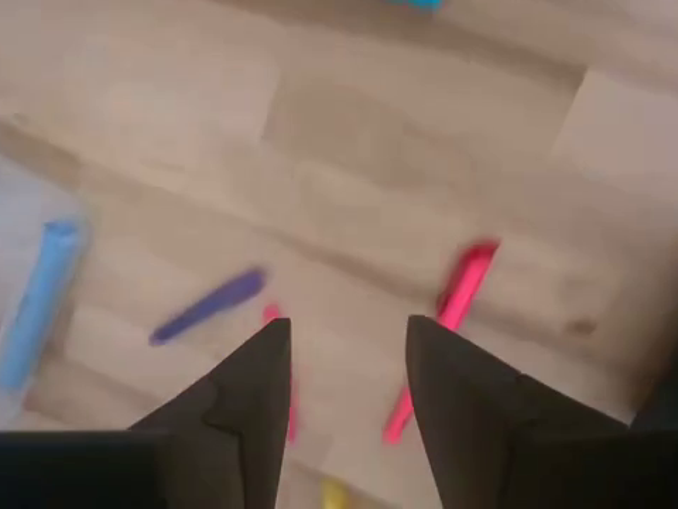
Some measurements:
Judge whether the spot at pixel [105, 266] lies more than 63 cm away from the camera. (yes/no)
No
